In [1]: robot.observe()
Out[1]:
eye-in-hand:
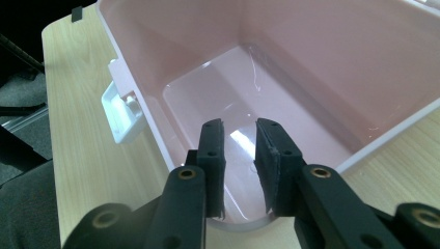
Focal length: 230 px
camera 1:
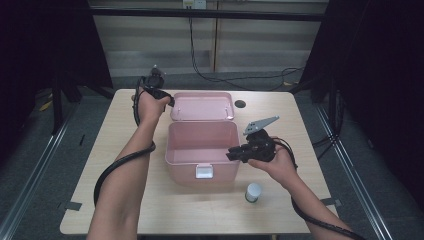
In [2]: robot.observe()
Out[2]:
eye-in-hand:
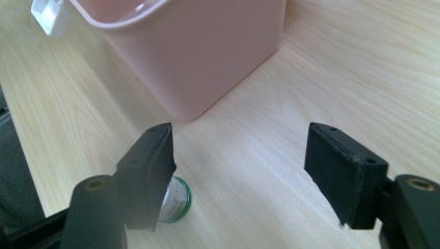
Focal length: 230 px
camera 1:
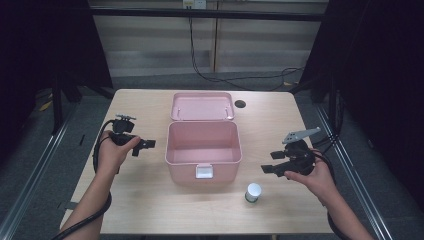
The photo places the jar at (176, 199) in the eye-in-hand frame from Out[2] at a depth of 172 mm.
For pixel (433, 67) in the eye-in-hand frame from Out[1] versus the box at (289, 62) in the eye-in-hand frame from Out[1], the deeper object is the box at (289, 62) in the eye-in-hand frame from Out[1].
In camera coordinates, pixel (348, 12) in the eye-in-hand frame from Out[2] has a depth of 256 mm.
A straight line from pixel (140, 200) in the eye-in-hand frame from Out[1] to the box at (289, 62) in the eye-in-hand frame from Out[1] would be 225 mm long.
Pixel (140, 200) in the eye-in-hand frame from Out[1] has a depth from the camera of 225 mm.
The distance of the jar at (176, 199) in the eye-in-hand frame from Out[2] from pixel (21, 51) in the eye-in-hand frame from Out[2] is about 347 mm.
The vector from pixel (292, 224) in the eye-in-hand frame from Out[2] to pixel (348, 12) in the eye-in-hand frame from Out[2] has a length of 239 mm.
